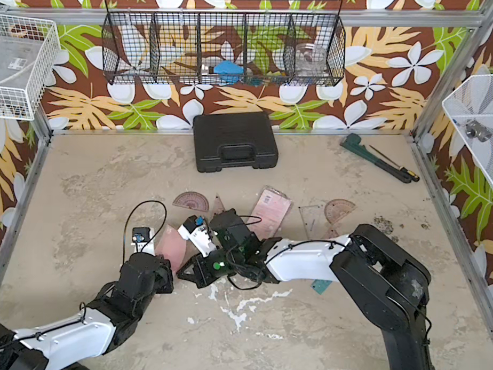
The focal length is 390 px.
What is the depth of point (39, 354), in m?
0.462
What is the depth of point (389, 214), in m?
1.050
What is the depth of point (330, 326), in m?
0.865
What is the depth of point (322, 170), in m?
1.141
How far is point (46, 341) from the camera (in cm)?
49.8
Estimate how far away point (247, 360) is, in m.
0.821
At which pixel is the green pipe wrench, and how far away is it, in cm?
(351, 141), 119.5 cm
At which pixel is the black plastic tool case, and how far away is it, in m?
(221, 139), 1.171 m
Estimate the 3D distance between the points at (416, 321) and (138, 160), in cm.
83.3
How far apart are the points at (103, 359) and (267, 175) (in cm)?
62.8
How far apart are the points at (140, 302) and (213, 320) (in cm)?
23.2
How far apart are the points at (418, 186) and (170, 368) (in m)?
0.820
